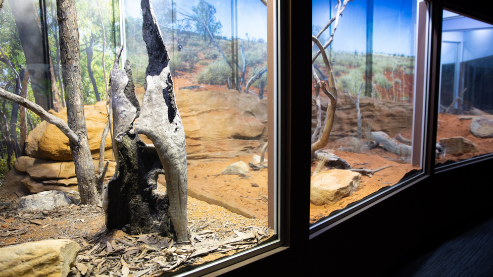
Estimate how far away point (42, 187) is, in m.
1.434
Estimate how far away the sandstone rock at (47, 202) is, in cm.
140.5
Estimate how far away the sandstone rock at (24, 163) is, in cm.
129.8
